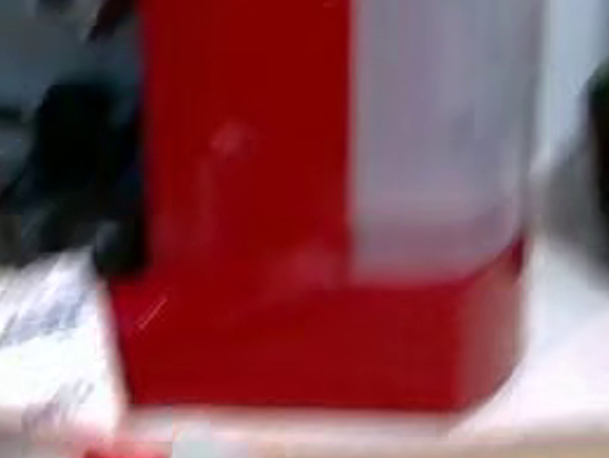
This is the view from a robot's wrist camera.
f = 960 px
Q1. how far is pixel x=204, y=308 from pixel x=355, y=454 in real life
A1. around 6.7 centimetres

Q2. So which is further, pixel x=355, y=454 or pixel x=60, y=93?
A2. pixel x=60, y=93

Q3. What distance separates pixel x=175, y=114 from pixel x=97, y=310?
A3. around 7.2 centimetres

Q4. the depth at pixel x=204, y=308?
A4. around 32.0 centimetres

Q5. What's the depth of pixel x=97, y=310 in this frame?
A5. around 32.3 centimetres

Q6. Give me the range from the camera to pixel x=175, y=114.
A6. around 30.3 centimetres

